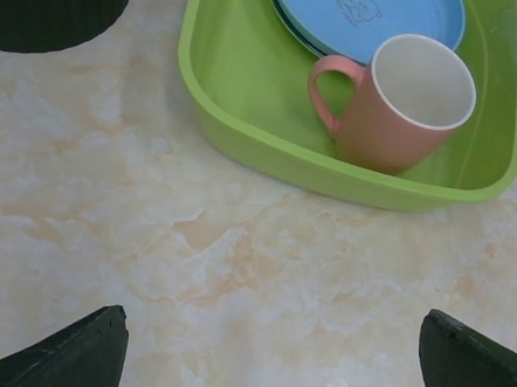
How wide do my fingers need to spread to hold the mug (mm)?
113
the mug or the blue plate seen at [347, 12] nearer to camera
mug
